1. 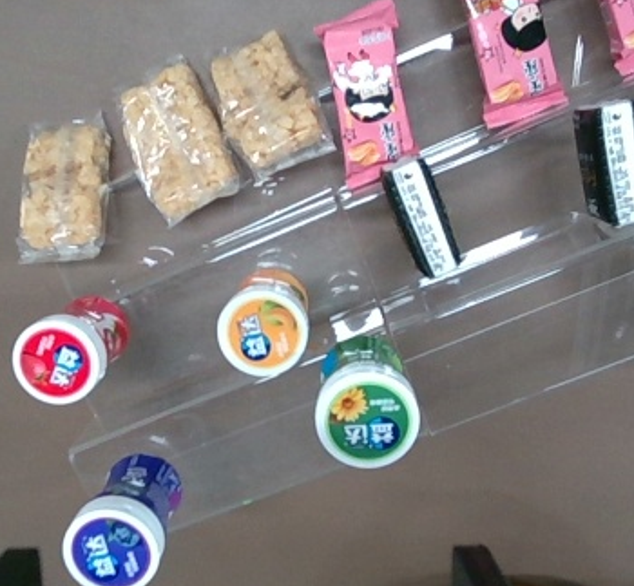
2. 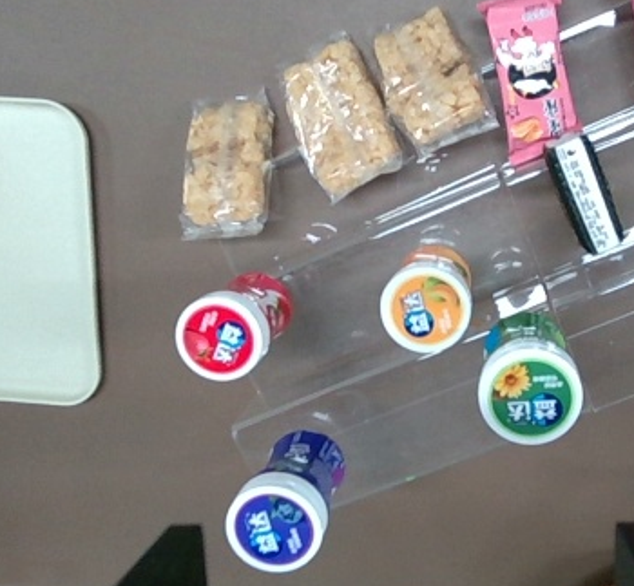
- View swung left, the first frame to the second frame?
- Yes
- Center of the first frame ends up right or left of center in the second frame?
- Right
